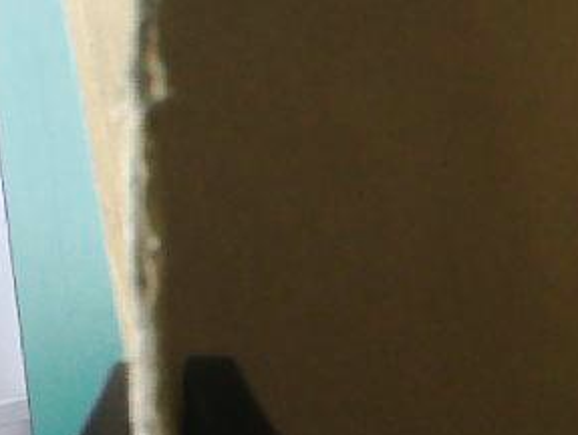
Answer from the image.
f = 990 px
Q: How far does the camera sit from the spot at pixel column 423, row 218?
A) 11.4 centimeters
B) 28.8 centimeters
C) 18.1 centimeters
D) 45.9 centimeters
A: C
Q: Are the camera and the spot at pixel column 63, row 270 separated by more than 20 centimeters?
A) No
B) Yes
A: B
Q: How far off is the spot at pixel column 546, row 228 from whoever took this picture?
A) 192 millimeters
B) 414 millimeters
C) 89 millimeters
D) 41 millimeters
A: A
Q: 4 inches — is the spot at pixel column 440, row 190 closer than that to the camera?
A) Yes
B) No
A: B
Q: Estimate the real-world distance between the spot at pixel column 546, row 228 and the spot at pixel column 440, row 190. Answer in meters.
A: 0.023 meters
